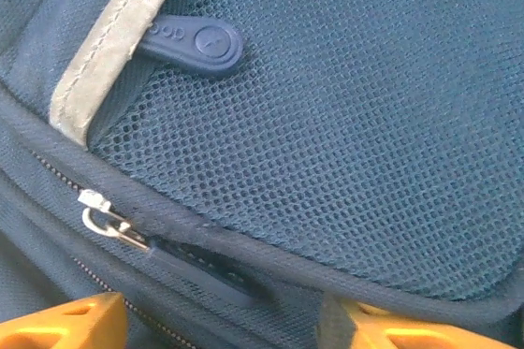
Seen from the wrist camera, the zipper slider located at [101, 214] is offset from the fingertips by 3 cm left.
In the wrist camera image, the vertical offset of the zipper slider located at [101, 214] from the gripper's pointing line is 3 cm up.
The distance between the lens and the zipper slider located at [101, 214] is 9 cm.
